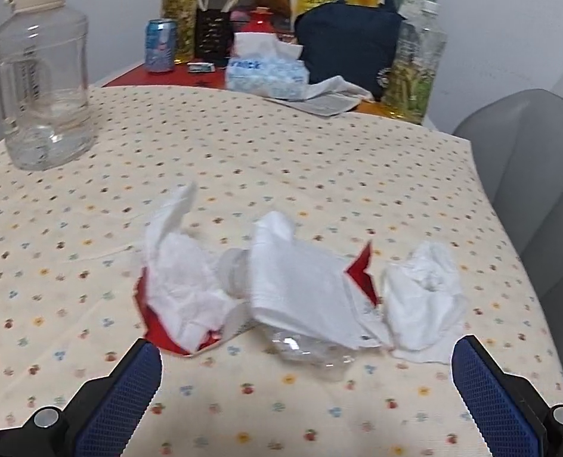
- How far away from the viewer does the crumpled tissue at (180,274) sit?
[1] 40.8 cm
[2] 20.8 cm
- 2
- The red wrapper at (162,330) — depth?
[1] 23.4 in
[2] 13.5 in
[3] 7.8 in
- 3
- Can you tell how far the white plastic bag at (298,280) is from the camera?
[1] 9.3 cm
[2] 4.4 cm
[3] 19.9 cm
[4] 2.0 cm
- 3
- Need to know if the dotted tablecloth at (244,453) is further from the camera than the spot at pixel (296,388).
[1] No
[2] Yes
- 1
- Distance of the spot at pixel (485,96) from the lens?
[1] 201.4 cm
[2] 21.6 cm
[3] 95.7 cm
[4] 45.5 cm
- 3
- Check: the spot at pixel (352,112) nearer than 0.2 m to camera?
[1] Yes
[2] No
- 2
